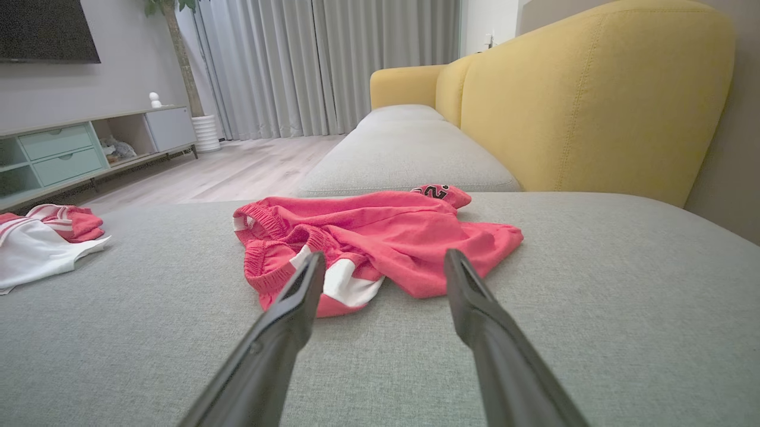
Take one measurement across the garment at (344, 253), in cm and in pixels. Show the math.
Actual span: about 27.9 cm
Edge pixels: (244, 260), (519, 243)
Span in the image = sqrt((519 - 244)^2 + (260 - 243)^2) = 276 px
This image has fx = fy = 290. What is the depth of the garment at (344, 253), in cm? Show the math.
Distance from the camera = focal length * actual span / span in the image = 290 * 27.9 / 276 = 29.3 cm
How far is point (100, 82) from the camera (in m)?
2.272
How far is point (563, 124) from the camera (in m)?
0.584
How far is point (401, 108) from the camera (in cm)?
237.2
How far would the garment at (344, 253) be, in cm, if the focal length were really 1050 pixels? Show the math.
Distance from the camera = focal length * actual span / span in the image = 1050 * 27.9 / 276 = 106.1 cm
